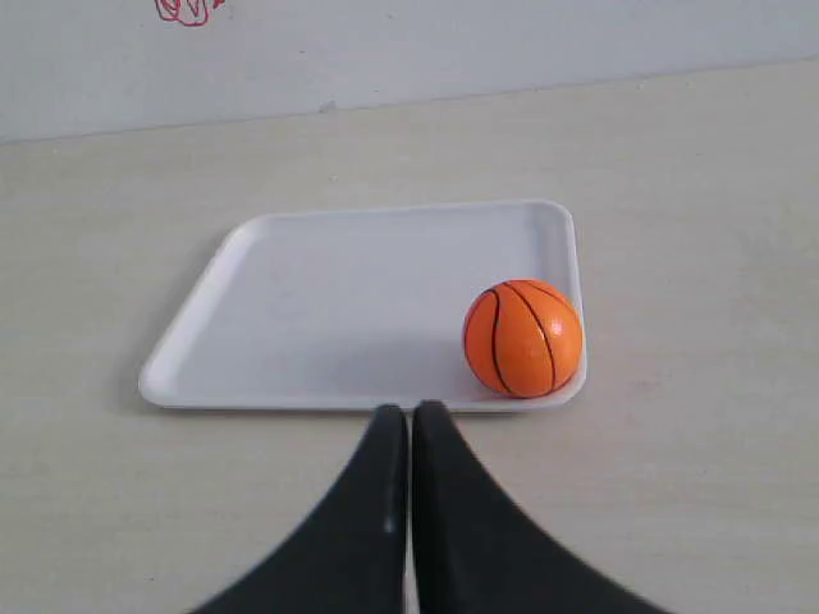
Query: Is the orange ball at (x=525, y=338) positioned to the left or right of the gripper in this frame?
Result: right
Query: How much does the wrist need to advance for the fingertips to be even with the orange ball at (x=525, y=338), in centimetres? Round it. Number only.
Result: 17
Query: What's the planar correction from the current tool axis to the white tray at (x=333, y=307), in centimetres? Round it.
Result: left 5, then down 9
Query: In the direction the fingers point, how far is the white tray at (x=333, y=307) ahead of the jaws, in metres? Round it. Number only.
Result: 0.29
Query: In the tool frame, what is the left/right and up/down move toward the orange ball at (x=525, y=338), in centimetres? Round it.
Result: right 6, then down 6
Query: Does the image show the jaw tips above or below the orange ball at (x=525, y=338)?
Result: below
